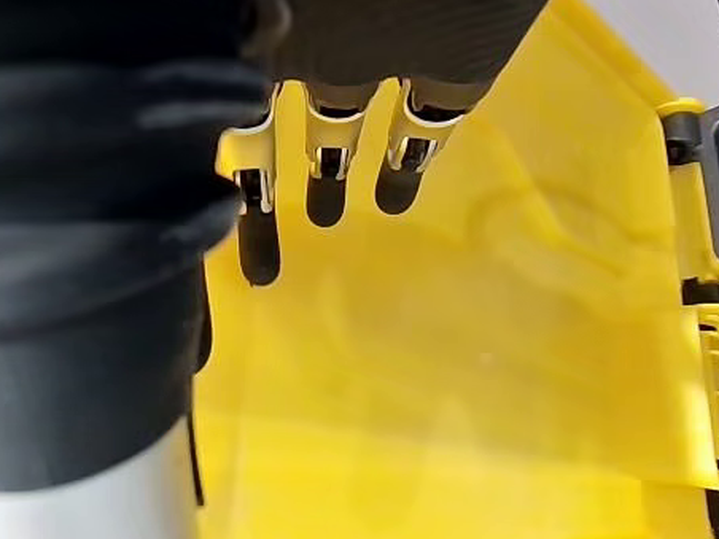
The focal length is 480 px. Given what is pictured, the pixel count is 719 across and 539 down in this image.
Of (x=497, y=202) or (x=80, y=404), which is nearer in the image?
(x=80, y=404)

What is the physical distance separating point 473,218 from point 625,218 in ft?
0.436

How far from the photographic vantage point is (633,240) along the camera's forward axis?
0.320 m

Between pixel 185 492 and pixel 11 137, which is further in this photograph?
pixel 185 492

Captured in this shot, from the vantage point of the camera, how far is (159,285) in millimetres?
53

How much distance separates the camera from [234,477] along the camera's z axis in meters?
0.156

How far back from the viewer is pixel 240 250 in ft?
0.511

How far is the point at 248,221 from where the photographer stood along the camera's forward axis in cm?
14.9

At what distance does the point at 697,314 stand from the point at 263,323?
0.821 feet

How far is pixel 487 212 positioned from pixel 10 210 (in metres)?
0.231

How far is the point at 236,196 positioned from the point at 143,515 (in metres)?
0.043

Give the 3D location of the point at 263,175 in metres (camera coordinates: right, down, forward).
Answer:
(-0.029, -0.028, 0.139)

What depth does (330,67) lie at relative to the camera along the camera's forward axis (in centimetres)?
8.1

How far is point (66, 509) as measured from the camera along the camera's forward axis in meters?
0.054

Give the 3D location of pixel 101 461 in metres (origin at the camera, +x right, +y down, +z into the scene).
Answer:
(-0.030, 0.023, 0.054)

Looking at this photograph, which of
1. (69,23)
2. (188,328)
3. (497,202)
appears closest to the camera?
(69,23)

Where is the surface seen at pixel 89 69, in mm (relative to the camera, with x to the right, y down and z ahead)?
(-24, -18, 39)

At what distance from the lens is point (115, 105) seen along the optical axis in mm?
42

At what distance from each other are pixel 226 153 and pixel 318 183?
1.54 inches

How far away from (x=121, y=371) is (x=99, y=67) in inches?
1.29

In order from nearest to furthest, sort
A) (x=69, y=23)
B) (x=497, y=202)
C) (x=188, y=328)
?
(x=69, y=23), (x=188, y=328), (x=497, y=202)

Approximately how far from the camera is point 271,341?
0.173 m
